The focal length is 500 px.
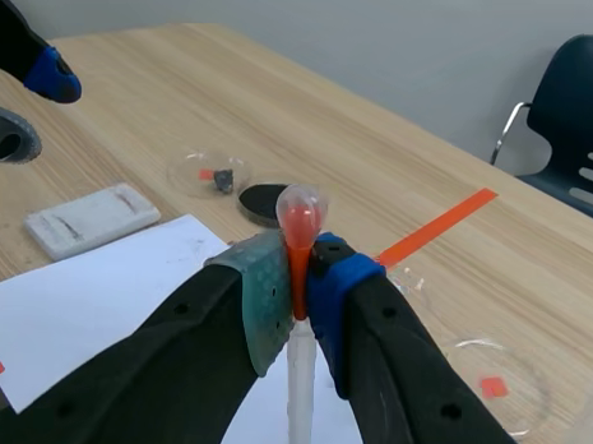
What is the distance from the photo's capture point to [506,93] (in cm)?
118.4

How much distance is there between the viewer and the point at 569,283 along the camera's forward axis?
49.6cm

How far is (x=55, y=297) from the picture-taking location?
1.361 feet

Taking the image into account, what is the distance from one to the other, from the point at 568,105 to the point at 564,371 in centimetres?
87.6

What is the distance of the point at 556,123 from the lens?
44.03 inches

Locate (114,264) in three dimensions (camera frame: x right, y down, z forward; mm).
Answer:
(-158, 38, 451)

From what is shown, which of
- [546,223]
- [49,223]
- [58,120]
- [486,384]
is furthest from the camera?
[58,120]

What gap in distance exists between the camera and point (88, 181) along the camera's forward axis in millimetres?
547

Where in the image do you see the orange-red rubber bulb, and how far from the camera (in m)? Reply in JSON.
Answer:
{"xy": [300, 220], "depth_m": 0.115}

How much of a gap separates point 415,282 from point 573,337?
15.5 centimetres

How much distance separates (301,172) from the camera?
1.982ft

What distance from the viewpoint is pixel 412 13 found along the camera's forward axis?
1.159m

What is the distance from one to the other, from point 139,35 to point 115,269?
22.73 inches

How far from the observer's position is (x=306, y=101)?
30.05 inches

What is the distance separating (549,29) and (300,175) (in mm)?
821

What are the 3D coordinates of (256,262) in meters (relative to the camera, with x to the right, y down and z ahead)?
(-0.008, 0.008, 0.106)

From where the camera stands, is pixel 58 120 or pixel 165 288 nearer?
pixel 165 288

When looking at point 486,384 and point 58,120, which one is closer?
point 486,384
